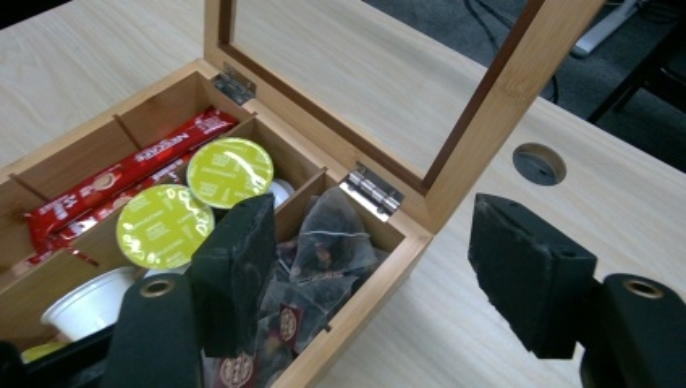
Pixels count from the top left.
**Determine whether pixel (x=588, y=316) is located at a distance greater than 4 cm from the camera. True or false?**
True.

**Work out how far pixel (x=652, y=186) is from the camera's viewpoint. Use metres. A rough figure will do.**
Approx. 0.32 m.

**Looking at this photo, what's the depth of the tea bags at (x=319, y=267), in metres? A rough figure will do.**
Approx. 0.21 m.

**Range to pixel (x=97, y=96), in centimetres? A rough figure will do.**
Approx. 36 cm.

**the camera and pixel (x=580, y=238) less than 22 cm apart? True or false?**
False.

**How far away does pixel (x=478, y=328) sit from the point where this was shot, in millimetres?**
Approx. 252 mm.

